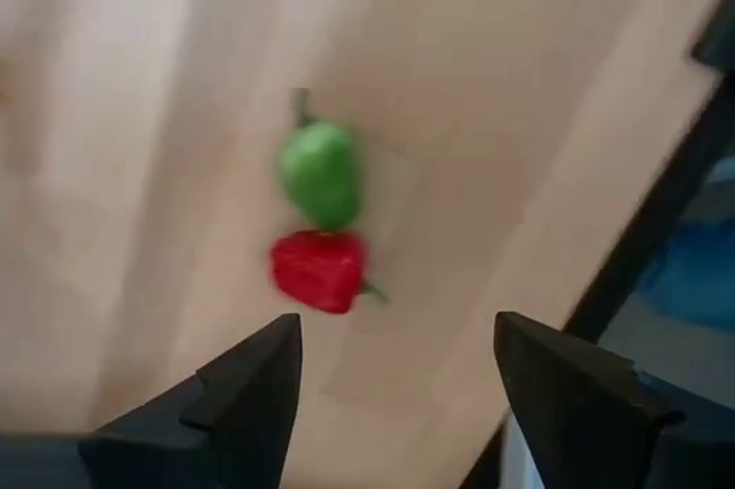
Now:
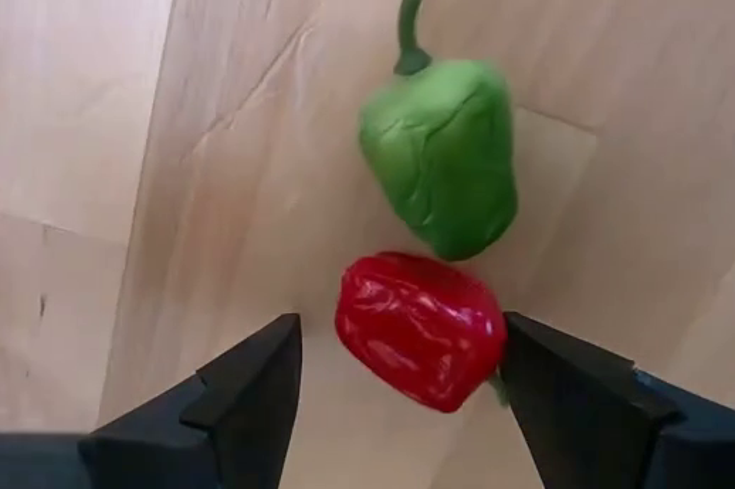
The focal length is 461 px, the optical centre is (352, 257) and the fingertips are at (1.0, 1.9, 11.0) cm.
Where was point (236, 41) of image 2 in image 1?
[202, 109]
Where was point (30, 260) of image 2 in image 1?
[76, 219]
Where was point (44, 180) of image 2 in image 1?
[87, 172]
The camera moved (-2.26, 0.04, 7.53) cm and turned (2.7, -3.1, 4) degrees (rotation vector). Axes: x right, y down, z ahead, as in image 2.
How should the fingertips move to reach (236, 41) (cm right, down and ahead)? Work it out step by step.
Match in image 1: (202, 109)
Lens distortion: small
Corrected for the turn = (202, 109) rotated by (-2.7, 3.1, -4) degrees = (222, 144)
Parallax in y = 144 - 41 = 103 px
Pixels from centre = 144 - 257 = -113 px
Depth = (focal length * move down - pixels from centre * move ahead) / parallax = (461 * 0.04 - (-113) * 7.53) / 103 = (18.44 - (-850.89)) / 103 = 869.33 / 103 = 8.4 cm
Right of the camera = (x - centre x) * depth / focal length = (236 - 352) * 8.4 / 461 = -2.1 cm
Down from the camera = (y - centre y) * depth / focal length = (41 - 257) * 8.4 / 461 = -3.9 cm
Offset = (right, down, depth) - fingertips = (-2.1, -3.9, 8.4) - (1.0, 1.9, 11.0) = (-3.1, -5.8, -2.6) cm
If I closed now, would that point be between the fingertips? no
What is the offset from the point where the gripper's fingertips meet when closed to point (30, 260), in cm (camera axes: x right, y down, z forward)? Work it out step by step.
Match in image 1: (76, 219)
Lens distortion: small
Corrected for the turn = (76, 219) rotated by (-2.7, 3.1, -4) degrees = (108, 259)
Parallax in x = 108 - 30 = 78 px
Pixels from centre = 108 - 352 = -244 px
Depth = (focal length * move right - pixels from centre * move ahead) / parallax = (461 * (-2.26) - (-244) * 7.53) / 78 = (-1041.86 - (-1837.32)) / 78 = 795.46 / 78 = 10.2 cm
Right of the camera = (x - centre x) * depth / focal length = (30 - 352) * 10.2 / 461 = -7.1 cm
Down from the camera = (y - centre y) * depth / focal length = (260 - 257) * 10.2 / 461 = 0.1 cm
Offset = (right, down, depth) - fingertips = (-7.1, 0.1, 10.2) - (1.0, 1.9, 11.0) = (-8.1, -1.8, -0.8) cm
If I closed now, would that point be between the fingertips? no
